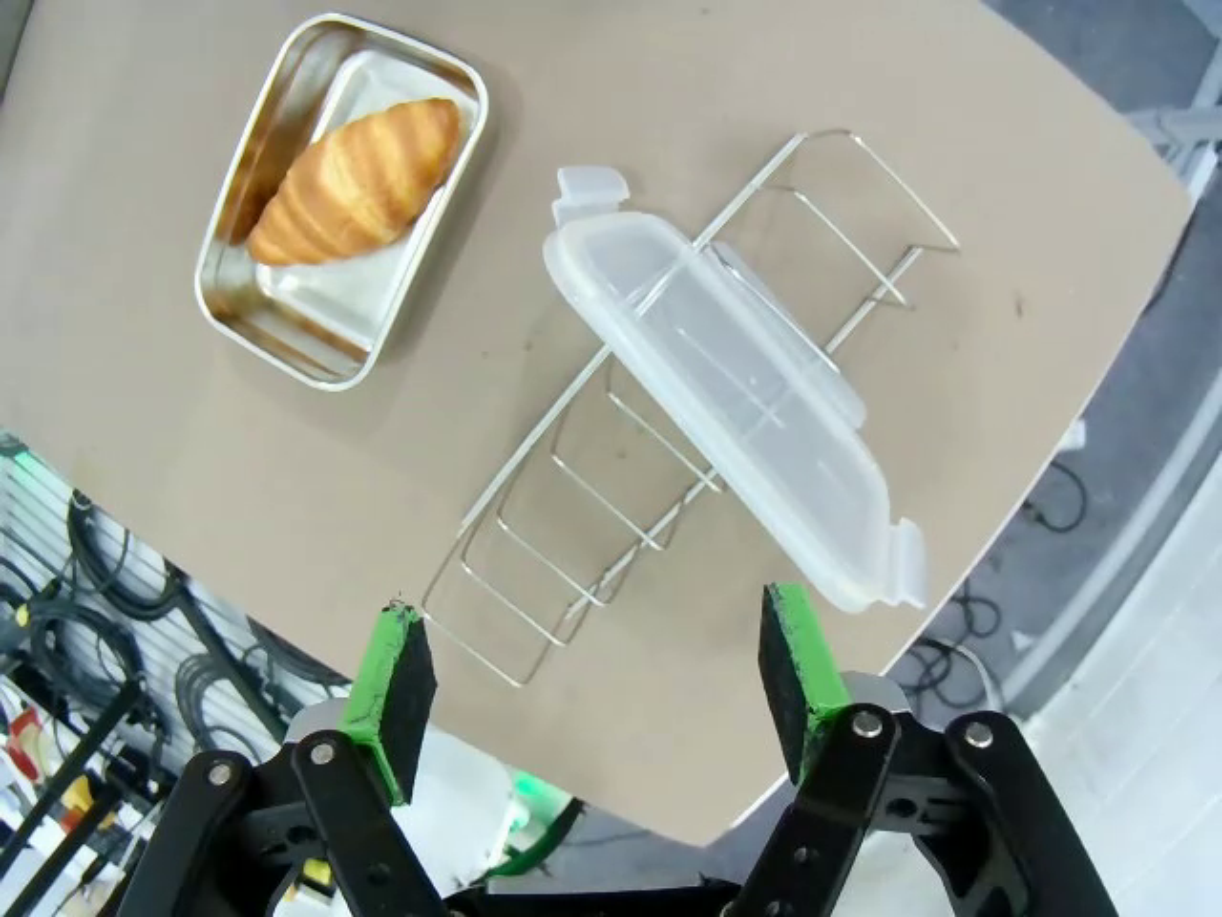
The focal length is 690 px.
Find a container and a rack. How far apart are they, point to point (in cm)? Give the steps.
Container: pixel (316, 319), depth: about 40.9 cm
Rack: pixel (592, 593), depth: about 43.0 cm
Gap across the image: about 24.8 cm
Depth gap = 43.0 - 40.9 = 2.1 cm
Straight-line distance = sqrt(gap across the image^2 + depth gap^2) = sqrt(24.8^2 + 2.1^2) = 24.9 cm
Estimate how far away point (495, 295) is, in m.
0.39
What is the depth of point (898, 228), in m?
0.34
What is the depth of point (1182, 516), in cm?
124.7
